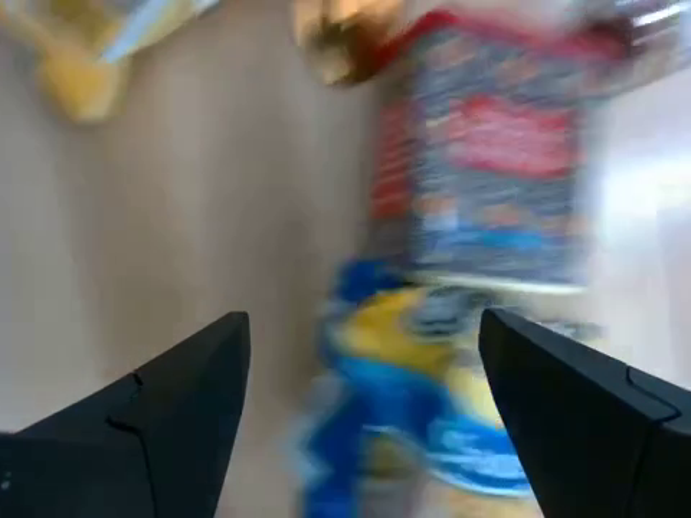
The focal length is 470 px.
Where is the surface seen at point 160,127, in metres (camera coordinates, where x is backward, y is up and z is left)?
(-0.152, 0.043, 0.061)

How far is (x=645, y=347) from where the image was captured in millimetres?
221

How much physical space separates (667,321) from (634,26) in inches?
5.43

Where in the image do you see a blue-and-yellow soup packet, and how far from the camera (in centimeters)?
(413,396), 13.2 centimeters

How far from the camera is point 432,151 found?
0.445 feet

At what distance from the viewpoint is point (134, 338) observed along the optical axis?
0.151 m

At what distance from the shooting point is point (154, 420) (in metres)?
0.060

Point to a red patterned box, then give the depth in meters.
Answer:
(493, 157), 0.142 meters

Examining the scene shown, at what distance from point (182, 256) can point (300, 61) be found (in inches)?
3.16

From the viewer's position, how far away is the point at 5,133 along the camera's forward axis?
137mm

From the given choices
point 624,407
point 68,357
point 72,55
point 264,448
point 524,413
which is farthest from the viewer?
point 264,448

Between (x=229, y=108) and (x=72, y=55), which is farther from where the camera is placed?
(x=229, y=108)

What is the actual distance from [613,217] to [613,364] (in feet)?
0.513

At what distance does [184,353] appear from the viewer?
8.1 centimetres

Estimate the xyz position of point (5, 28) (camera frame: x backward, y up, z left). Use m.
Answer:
(-0.136, 0.069, 0.102)

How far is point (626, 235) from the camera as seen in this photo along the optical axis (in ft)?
0.709

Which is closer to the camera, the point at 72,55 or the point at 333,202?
the point at 72,55

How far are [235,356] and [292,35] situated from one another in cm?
12.3

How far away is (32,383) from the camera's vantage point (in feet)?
0.464
